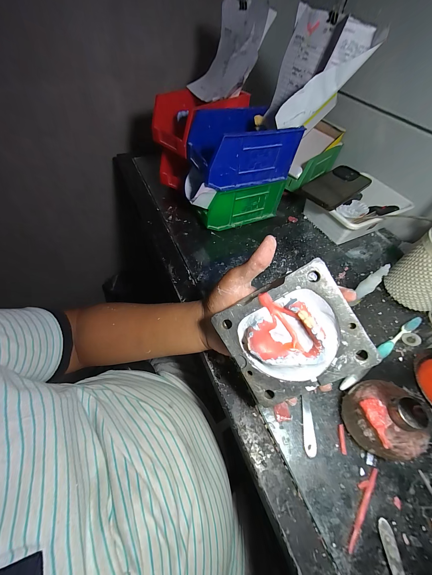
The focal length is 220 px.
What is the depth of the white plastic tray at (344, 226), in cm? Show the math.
Opposite edges: (303, 213), (413, 205)
Actual span parallel to the image plane ≈ 23.7 cm
Apparent span = √((413 − 303)² + (213 − 205)²) = 110 px
Distance = focal length × actual span / apparent span = 220 × 23.7 / 110 = 47.4 cm
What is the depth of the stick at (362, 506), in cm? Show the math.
Opposite edges: (374, 467), (348, 553)
Actual span parallel to the image plane ≈ 9.2 cm
Apparent span = √((374 − 348)² + (553 − 467)²) = 90 px
Distance = focal length × actual span / apparent span = 220 × 9.2 / 90 = 22.5 cm
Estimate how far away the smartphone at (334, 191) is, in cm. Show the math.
Opposite edges: (298, 191), (371, 180)
Actual span parallel to the image plane ≈ 15.4 cm
Apparent span = √((371 − 298)² + (191 − 180)²) = 74 px
Distance = focal length × actual span / apparent span = 220 × 15.4 / 74 = 45.8 cm
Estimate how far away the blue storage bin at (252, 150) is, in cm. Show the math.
Opposite edges: (186, 142), (300, 142)
Actual span parallel to the image plane ≈ 19.8 cm
Apparent span = 300 − 186 = 114 px
Distance = focal length × actual span / apparent span = 220 × 19.8 / 114 = 38.2 cm
